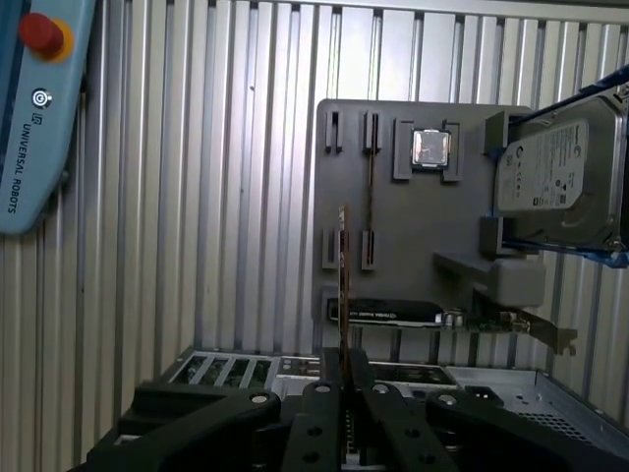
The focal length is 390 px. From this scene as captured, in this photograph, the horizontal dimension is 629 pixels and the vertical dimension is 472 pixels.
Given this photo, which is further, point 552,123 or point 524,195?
point 524,195

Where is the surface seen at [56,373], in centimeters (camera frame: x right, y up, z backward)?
(-25.9, -13.3, -38.5)

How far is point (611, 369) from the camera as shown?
0.389 meters

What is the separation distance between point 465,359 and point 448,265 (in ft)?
0.383

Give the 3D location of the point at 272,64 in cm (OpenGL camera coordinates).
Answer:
(-4.0, 16.7, -36.7)

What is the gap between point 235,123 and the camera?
0.370m

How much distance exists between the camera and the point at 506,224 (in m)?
0.343

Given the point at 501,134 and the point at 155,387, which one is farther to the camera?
the point at 501,134

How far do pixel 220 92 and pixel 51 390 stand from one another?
341 millimetres

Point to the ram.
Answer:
[342, 265]

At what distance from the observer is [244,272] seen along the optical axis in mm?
379

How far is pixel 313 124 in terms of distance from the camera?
0.370m

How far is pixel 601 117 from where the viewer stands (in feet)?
0.781

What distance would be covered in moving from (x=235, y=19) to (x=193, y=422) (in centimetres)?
37.3

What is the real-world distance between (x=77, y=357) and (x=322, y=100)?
1.148ft

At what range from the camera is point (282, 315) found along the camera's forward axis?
0.382 m

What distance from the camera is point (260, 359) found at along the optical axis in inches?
14.48

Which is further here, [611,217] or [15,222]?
[15,222]
